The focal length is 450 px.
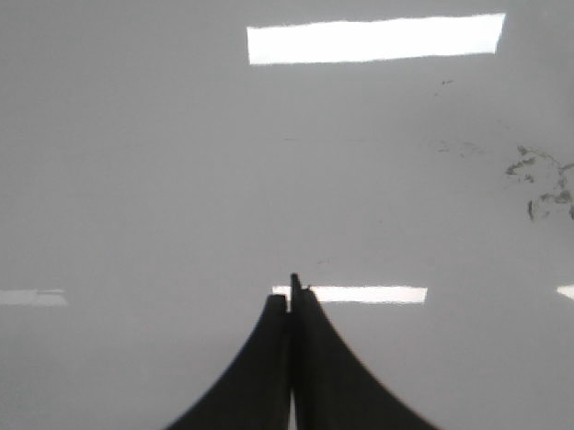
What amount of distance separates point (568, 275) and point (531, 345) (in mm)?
59

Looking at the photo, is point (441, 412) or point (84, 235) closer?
point (441, 412)

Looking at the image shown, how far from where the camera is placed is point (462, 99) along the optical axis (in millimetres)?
363

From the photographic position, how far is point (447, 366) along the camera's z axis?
0.32m

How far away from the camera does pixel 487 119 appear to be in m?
0.36

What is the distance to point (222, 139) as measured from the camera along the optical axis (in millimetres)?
366

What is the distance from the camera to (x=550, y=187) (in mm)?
345

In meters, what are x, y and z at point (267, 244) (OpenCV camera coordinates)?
(-0.015, 0.023, 0.345)

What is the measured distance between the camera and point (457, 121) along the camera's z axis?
1.179 feet

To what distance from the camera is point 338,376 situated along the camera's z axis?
2.99 inches

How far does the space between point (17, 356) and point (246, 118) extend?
24.8 cm

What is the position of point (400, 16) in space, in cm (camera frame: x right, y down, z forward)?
(9.5, -16.7, 37.8)

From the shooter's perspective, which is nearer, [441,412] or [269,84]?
[441,412]

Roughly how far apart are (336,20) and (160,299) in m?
0.27

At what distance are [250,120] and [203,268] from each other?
0.409 ft

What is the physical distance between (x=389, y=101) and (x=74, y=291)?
0.29 meters

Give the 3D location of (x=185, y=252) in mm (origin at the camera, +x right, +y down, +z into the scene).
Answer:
(-78, 28, 347)

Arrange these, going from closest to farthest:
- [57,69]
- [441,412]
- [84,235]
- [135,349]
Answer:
[441,412]
[135,349]
[84,235]
[57,69]

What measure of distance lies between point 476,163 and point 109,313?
30.1 centimetres

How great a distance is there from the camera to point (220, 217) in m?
0.35

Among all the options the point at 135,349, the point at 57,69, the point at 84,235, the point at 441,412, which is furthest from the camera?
the point at 57,69

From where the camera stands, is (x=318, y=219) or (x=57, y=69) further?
(x=57, y=69)

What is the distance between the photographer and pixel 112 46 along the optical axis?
0.39 metres
